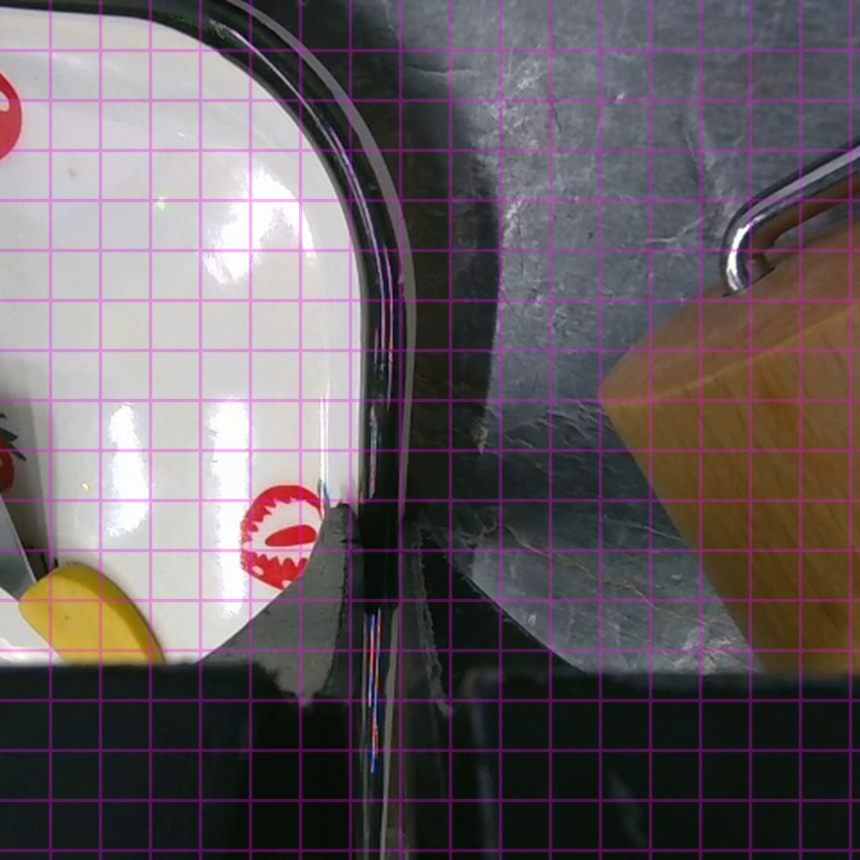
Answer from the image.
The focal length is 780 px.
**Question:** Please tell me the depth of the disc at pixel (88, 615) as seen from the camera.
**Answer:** approx. 8.4 in

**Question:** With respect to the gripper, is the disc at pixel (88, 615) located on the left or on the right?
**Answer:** left

